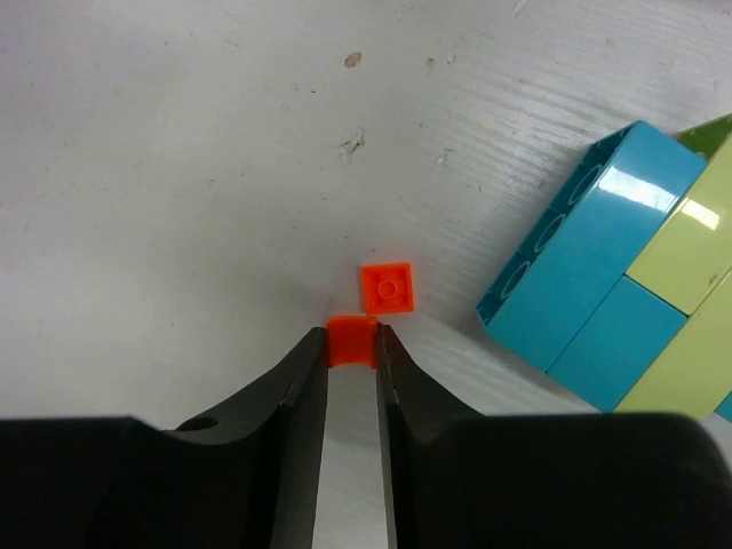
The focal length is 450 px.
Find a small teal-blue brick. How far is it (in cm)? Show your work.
Location: (634, 325)
Edge pixels: (578, 395), (654, 297)
Apparent span = √((654 - 578)² + (395 - 297)²) = 124 px
Physical span ≈ 3.1 cm
Depth = focal length × physical span / apparent span = 450 × 3.1 / 124 = 11.2 cm
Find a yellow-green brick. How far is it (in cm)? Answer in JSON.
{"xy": [684, 260], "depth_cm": 10.8}
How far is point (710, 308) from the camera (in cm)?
10.8
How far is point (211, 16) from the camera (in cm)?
14.8
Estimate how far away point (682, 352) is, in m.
0.110
